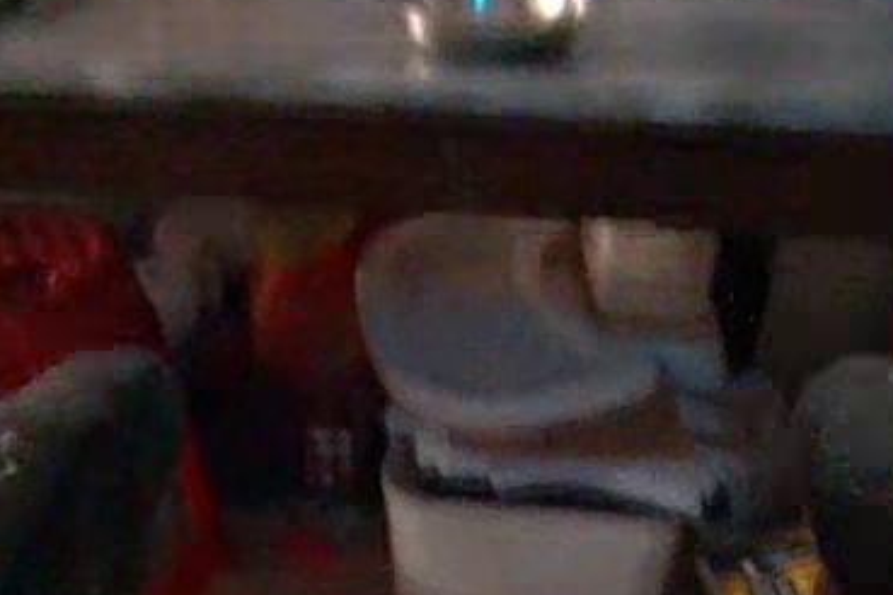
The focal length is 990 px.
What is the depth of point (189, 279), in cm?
119.0
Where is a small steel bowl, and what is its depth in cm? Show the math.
Location: (475, 18)
Edges: (402, 15), (586, 15)
Size in pixels = 586 − 402 = 184 px
Real size ≈ 11.7 cm
Distance = focal length × real size ÷ size in pixels = 990 × 11.7 ÷ 184 = 63.0 cm
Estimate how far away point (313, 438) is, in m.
1.213
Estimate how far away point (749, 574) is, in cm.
101.1
